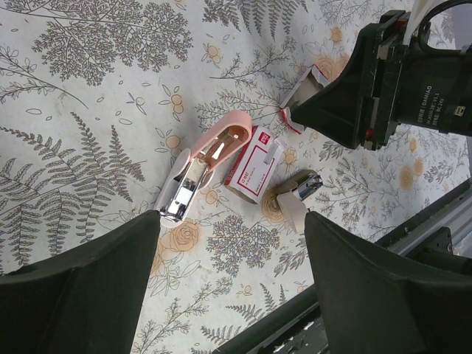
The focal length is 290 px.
Question: Camera view: the stapler at pixel x=192, y=171 left or right of the gripper?
Answer: I'm going with left.

Question: What's the approach-axis offset to the stapler at pixel x=192, y=171 from the fingertips, in cm?
Answer: The stapler at pixel x=192, y=171: 7.5 cm.

